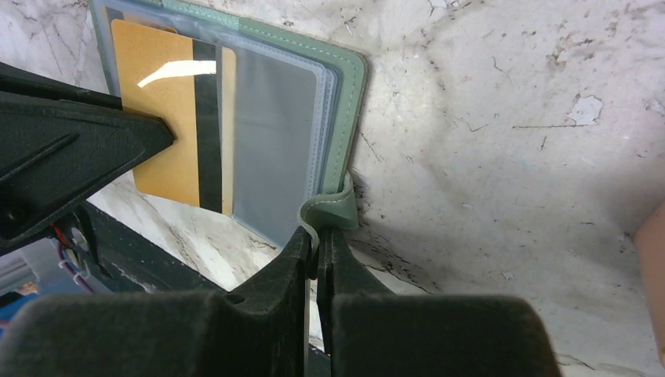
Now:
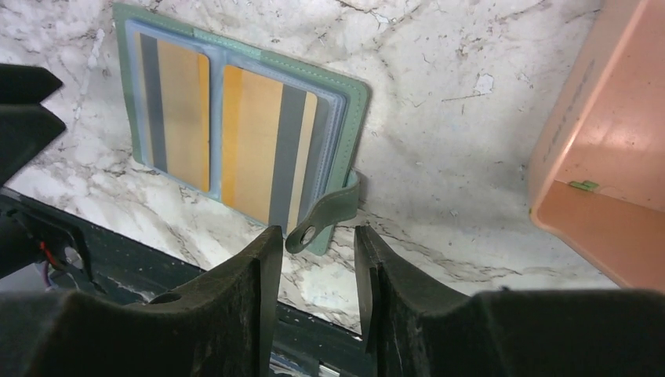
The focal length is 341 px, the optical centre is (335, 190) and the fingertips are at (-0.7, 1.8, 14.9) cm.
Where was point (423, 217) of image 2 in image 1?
[463, 272]
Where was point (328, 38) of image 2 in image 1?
[358, 24]
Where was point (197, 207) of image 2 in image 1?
[196, 211]
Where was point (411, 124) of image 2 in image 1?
[462, 154]
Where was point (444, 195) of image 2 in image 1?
[497, 251]
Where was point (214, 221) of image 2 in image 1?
[214, 228]
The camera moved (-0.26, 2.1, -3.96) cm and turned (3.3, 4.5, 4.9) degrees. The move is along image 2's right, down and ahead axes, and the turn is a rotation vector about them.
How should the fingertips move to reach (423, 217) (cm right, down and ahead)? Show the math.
In image 1: (463, 272)
Lens distortion: small
With the camera's turn undone = (463, 272) rotated by (-3.3, -4.5, -4.9) degrees = (442, 281)
Shift in y = 281 - 217 = 64 px
Pixels from centre = 281 - 190 = 91 px
Depth = (focal length · move down - pixels from centre · move ahead) / shift = (341 · 2.1 - 91 · (-3.96)) / 64 = (716.1 - (-360.36)) / 64 = 1076.46 / 64 = 16.8 cm
Right of the camera = (x - centre x) · depth / focal length = (423 - 335) · 16.8 / 341 = 4.3 cm
Down from the camera = (y - centre y) · depth / focal length = (217 - 190) · 16.8 / 341 = 1.3 cm
From the fingertips = (right, down, depth) - fingertips = (4.3, 1.3, 16.8) - (-0.7, 1.8, 14.9) = (5.0, -0.5, 1.9) cm
Would the fingertips close on that exact spot? no
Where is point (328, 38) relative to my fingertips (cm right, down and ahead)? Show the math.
In image 1: (358, 24)
Lens distortion: small
With the camera's turn undone = (358, 24) rotated by (-3.3, -4.5, -4.9) degrees = (318, 48)
Shift in x = 318 - 328 = -10 px
Pixels from centre = 318 - 335 = -17 px
Depth = (focal length · move right - pixels from centre · move ahead) / shift = (341 · (-0.26) - (-17) · (-3.96)) / (-10) = (-88.66 - 67.32) / (-10) = -155.98 / (-10) = 15.6 cm
Right of the camera = (x - centre x) · depth / focal length = (328 - 335) · 15.6 / 341 = -0.3 cm
Down from the camera = (y - centre y) · depth / focal length = (38 - 190) · 15.6 / 341 = -7.0 cm
From the fingertips = (right, down, depth) - fingertips = (-0.3, -7.0, 15.6) - (-0.7, 1.8, 14.9) = (0.4, -8.8, 0.7) cm
Would the fingertips close on that exact spot? no
